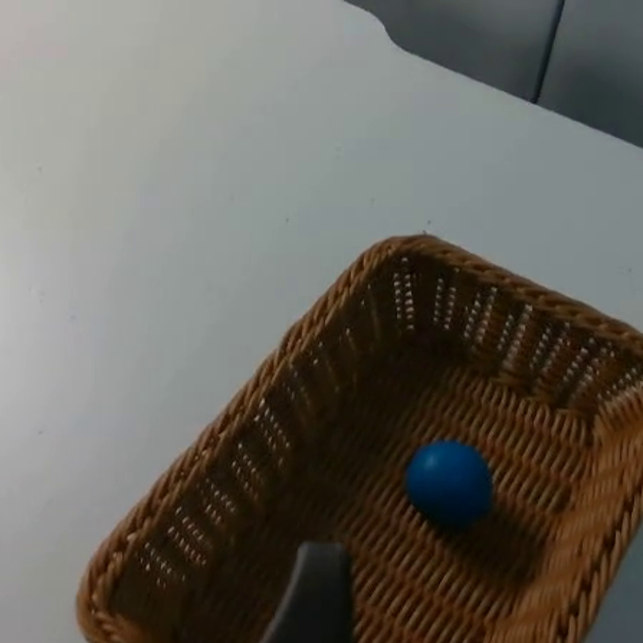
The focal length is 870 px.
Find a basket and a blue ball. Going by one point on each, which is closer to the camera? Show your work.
Basket: pixel (430, 344), depth ~ 55.3 cm
Blue ball: pixel (449, 481), depth ~ 45.2 cm
Compare the depths: 45.2 < 55.3
Answer: blue ball
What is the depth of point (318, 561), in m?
0.109
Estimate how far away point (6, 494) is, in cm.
50.2
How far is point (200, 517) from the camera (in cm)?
45.1
